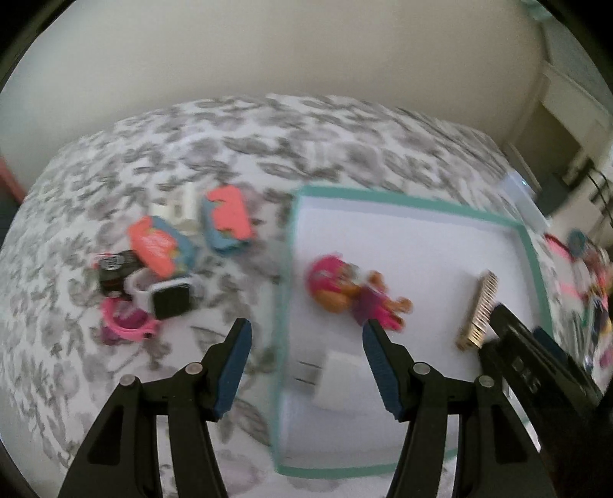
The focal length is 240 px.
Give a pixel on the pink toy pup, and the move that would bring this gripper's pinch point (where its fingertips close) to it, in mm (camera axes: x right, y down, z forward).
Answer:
(345, 293), offset (28, -14, 30)

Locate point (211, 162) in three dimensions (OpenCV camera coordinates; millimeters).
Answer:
(-120, -129, 266)

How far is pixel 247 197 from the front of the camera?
0.779 feet

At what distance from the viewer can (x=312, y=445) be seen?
0.138 m

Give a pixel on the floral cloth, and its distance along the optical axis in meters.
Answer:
(268, 134), 0.292 meters

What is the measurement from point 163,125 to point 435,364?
0.536 metres

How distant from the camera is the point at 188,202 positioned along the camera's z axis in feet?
0.662

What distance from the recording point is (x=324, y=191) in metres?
0.210

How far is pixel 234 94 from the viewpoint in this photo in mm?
382

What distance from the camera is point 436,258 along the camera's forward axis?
0.208 meters

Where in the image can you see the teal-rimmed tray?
[531, 249]

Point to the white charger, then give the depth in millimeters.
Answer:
(337, 379), 138 millimeters

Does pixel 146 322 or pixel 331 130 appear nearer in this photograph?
pixel 146 322

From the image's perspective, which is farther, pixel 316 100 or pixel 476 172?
pixel 316 100

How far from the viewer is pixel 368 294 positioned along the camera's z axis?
0.155m

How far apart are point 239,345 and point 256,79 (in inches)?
19.19

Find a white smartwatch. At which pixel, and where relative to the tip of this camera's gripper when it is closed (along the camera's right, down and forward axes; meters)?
[169,301], offset (-0.107, -0.005, 0.031)

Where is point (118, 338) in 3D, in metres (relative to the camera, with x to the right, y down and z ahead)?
(-0.181, 0.073, 0.167)

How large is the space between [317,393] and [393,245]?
14.9 cm

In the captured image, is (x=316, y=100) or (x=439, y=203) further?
(x=316, y=100)

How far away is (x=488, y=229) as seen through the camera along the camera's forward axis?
0.223 m

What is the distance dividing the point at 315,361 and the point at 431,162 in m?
0.300
